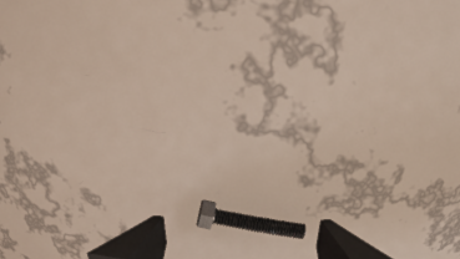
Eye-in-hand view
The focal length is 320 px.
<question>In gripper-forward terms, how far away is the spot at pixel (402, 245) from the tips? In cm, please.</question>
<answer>1.2 centimetres.</answer>
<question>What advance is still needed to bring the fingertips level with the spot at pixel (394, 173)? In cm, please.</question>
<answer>1.1 centimetres.</answer>
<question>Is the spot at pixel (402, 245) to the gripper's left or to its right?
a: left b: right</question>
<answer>b: right</answer>
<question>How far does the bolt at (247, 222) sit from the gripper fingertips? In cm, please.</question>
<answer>0.7 centimetres.</answer>
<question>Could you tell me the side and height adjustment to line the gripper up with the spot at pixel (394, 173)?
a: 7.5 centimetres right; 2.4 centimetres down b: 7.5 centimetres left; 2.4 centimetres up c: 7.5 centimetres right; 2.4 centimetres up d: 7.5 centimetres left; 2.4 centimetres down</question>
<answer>c: 7.5 centimetres right; 2.4 centimetres up</answer>
